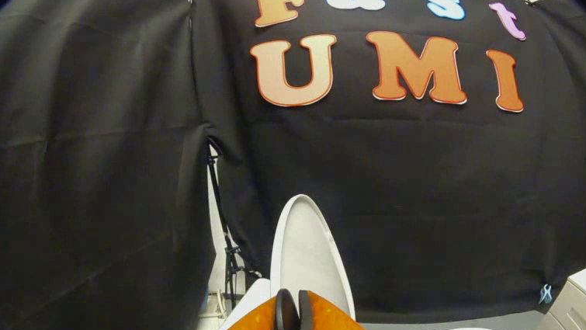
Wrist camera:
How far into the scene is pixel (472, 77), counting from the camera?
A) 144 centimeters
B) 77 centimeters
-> B) 77 centimeters
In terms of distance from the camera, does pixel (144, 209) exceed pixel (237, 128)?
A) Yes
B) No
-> B) No
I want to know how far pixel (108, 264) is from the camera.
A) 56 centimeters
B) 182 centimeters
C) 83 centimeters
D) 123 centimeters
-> A) 56 centimeters
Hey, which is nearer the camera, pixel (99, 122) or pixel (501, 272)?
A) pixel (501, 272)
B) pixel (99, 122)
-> B) pixel (99, 122)
